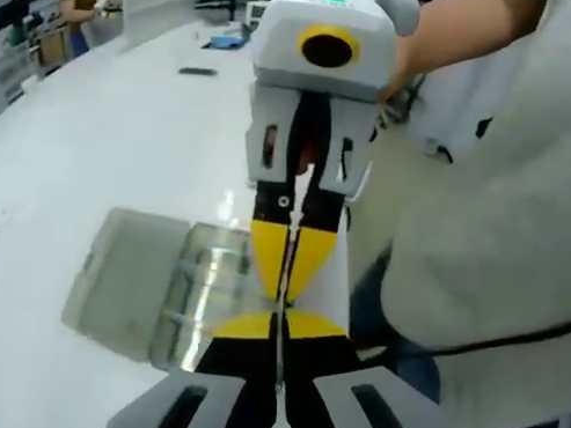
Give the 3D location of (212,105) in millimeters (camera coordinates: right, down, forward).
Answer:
(-161, -241, 493)

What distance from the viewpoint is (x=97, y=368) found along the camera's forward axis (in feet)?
0.549

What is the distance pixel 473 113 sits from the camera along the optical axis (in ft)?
5.748

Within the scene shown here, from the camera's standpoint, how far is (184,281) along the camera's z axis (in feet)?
0.813

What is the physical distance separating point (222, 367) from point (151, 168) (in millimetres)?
369

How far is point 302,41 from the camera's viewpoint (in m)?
0.086

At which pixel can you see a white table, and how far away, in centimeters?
(66,145), 34.2 centimeters

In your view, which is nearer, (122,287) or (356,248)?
(122,287)

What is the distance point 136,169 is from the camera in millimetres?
344

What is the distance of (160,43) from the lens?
0.798m

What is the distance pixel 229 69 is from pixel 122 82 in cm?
33.5

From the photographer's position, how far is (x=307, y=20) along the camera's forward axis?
0.076m

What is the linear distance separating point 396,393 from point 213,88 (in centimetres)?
65.5

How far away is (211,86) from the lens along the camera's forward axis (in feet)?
1.818

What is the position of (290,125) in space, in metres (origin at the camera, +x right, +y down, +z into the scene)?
(0.003, -0.051, 0.135)

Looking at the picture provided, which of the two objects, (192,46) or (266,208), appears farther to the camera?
(192,46)

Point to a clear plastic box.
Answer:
[159, 289]

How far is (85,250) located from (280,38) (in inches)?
13.04

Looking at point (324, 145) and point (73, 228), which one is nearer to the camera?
point (324, 145)

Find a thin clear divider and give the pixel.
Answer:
(284, 272)
